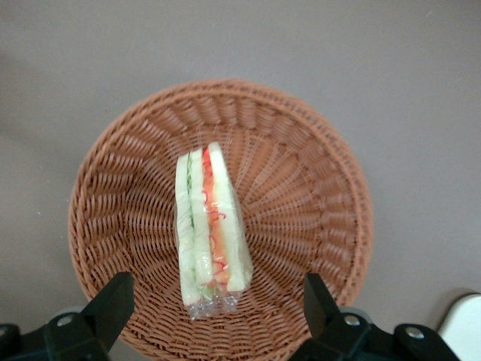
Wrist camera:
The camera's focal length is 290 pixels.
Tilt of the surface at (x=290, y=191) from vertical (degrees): 84
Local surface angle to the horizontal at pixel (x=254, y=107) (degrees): 60
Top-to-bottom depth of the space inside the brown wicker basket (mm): 43
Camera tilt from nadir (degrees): 6
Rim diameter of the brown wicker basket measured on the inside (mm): 265
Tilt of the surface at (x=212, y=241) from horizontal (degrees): 42
